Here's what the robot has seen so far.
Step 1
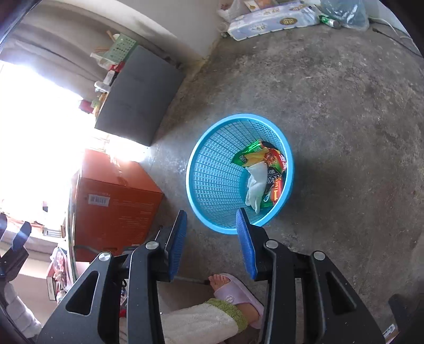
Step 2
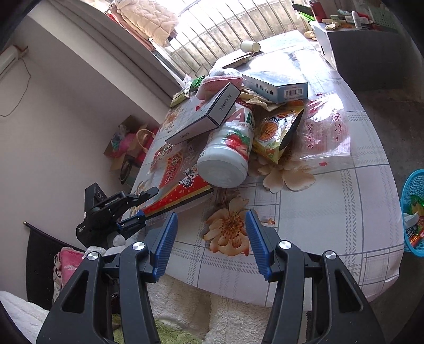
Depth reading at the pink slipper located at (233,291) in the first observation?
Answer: 41.4 cm
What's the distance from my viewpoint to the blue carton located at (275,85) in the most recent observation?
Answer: 21.7 cm
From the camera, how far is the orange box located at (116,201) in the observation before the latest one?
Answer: 64.4 cm
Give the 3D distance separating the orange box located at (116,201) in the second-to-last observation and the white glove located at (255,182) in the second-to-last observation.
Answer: 59.7 cm
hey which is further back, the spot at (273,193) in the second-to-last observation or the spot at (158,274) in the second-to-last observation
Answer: the spot at (273,193) in the second-to-last observation
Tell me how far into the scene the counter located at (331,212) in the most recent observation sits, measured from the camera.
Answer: 13.6 cm
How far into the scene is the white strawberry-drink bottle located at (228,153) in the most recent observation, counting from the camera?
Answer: 19.1 cm
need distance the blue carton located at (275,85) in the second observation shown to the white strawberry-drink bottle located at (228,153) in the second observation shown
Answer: 14.8 cm
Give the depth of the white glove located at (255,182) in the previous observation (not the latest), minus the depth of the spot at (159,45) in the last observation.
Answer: -85.8 cm
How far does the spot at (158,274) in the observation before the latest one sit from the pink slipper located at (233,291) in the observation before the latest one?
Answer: 48.1 cm
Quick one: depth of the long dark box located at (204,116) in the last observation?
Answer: 21.1 cm
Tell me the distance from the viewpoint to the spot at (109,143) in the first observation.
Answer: 186.4 cm
